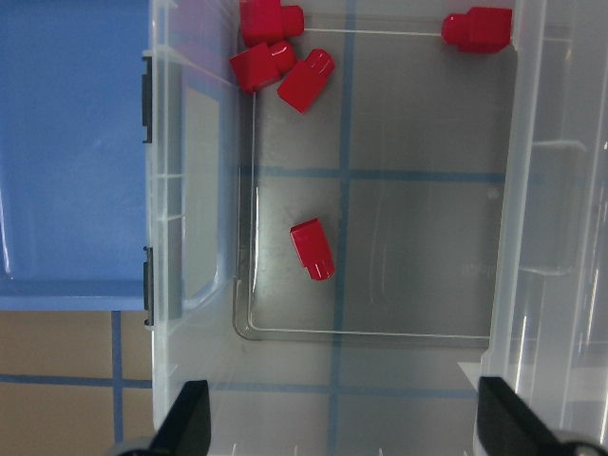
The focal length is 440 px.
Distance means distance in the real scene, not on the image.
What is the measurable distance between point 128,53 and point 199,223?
0.21 metres

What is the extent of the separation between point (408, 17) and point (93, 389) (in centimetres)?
50.5

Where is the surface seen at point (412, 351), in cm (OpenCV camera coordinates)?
(11.3, 13.0, 47.0)

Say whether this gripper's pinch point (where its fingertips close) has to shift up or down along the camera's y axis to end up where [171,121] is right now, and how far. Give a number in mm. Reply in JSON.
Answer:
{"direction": "up", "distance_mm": 125}

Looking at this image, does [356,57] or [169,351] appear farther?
[356,57]

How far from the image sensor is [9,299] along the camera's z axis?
438 mm

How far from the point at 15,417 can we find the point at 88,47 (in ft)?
1.33

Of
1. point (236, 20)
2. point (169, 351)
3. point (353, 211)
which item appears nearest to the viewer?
point (169, 351)

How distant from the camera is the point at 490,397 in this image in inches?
5.27

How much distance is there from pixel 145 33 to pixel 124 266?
23.3 centimetres

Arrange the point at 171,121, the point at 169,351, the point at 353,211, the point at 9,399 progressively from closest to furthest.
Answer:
the point at 171,121 < the point at 169,351 < the point at 353,211 < the point at 9,399

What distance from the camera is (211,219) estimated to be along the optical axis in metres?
0.37

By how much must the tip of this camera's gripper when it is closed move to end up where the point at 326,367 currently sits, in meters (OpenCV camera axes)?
(0.009, 0.090, 0.313)

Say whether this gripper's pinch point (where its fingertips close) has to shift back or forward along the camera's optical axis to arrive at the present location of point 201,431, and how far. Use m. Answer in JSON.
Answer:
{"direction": "back", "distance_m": 0.024}

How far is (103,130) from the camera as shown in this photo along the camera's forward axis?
0.44 meters

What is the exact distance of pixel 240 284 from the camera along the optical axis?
0.46m

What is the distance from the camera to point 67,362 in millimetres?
476

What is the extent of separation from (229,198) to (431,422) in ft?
1.07

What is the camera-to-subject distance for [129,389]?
480 mm

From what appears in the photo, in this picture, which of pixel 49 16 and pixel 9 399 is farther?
pixel 9 399

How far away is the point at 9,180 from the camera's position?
1.463ft

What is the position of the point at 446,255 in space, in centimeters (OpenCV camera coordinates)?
(14.5, 2.6, 45.6)

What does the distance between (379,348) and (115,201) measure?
12.36 inches

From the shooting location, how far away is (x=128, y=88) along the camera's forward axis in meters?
0.43

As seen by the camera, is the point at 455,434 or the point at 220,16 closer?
the point at 220,16

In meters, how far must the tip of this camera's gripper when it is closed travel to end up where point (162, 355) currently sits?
0.17

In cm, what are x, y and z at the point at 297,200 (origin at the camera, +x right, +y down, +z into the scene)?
(-0.9, -2.9, 44.8)
